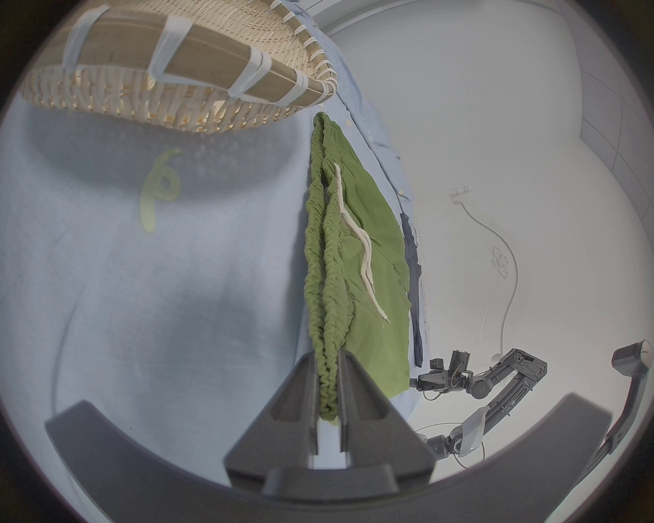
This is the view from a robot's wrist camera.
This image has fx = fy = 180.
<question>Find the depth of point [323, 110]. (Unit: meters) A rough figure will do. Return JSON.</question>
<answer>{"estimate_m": 0.28}</answer>
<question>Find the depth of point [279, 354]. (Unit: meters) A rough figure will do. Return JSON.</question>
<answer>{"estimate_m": 0.12}</answer>
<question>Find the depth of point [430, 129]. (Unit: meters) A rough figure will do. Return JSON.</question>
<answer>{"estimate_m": 1.26}</answer>
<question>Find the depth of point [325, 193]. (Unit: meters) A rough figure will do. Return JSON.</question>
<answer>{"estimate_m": 0.16}</answer>
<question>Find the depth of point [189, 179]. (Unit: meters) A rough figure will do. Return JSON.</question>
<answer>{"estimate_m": 0.08}</answer>
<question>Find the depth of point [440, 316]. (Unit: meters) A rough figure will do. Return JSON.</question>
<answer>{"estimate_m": 0.94}</answer>
